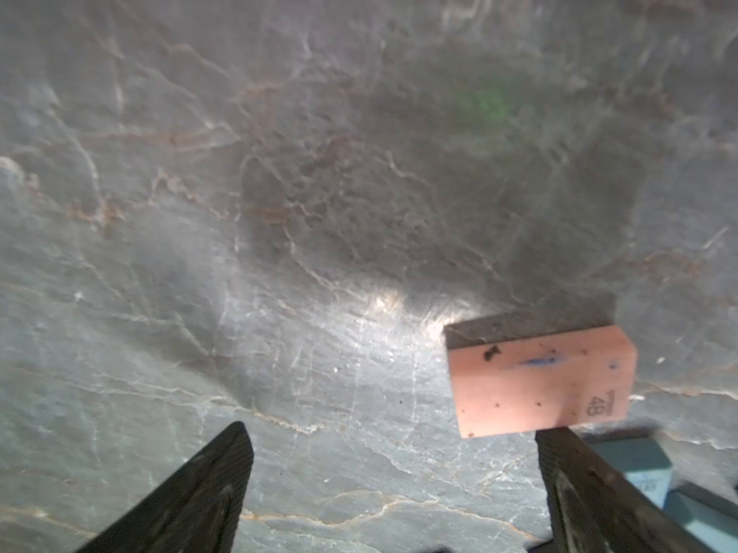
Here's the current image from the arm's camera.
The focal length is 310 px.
<question>Which direction in the camera image, right or left, would you advise sending the gripper so it ends up farther from the pink eraser near [555, 380]?</question>
<answer>Left</answer>
<question>Looking at a transparency of this image from its reverse side, is the blue eraser near [635, 457] to the left or right?</question>
<answer>Left</answer>
